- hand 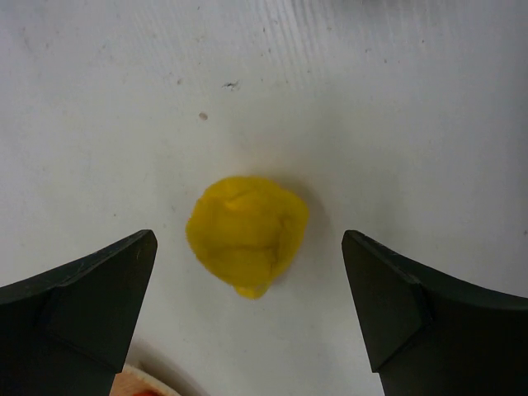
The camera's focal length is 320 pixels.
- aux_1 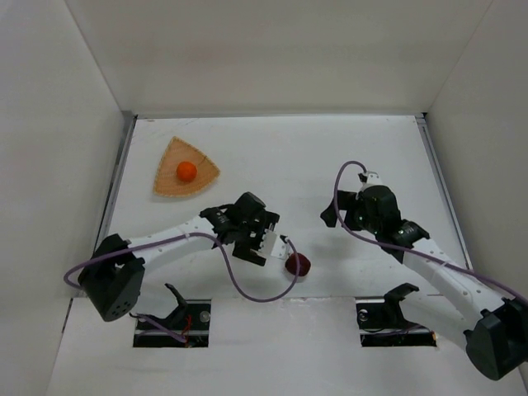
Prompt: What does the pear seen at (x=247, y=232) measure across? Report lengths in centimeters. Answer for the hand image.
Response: Just about 6.1 centimeters.

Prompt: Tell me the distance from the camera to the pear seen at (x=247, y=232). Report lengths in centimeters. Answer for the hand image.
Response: The pear seen at (x=247, y=232) sits about 15.6 centimeters away.

